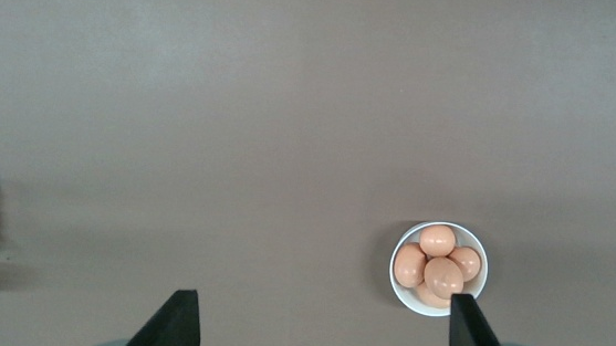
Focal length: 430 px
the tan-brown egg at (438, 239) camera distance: 20.0 in
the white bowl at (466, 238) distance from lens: 20.9 in
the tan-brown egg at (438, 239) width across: 1.7 in
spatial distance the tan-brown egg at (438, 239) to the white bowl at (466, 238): 1.7 in
